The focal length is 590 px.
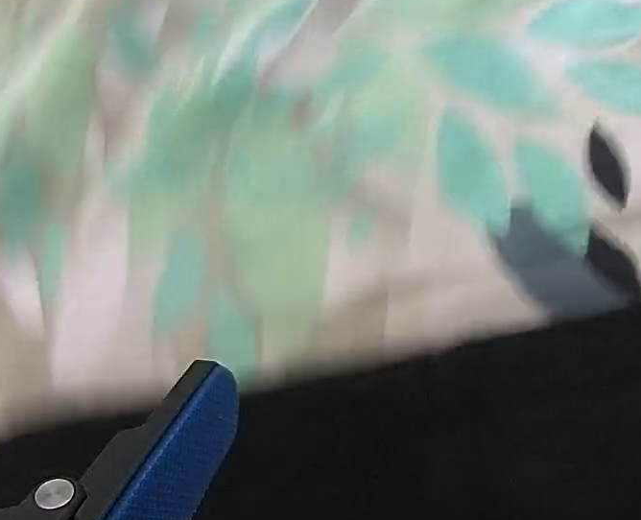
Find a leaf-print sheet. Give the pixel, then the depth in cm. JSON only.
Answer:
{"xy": [295, 43], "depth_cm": 16.1}

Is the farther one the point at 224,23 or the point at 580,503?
the point at 224,23

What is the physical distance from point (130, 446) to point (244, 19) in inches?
4.94

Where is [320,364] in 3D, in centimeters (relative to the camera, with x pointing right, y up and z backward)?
(-0.1, -2.5, -14.3)

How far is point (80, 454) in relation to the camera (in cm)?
15.9

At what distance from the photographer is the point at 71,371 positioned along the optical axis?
0.544 ft

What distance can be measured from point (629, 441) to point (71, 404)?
151 millimetres

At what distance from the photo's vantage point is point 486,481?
124mm

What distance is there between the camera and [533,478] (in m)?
0.121

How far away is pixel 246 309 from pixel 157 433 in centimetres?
5.8

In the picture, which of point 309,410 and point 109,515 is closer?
point 109,515

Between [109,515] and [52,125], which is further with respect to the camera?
[52,125]

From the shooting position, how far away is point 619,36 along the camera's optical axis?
0.135m

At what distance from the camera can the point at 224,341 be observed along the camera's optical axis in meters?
0.152

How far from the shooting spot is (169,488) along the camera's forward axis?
94mm

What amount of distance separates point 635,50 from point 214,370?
130 millimetres

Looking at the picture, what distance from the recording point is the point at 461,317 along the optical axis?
13.5cm

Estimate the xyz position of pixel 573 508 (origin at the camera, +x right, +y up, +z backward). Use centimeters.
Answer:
(5.3, -5.8, -11.6)
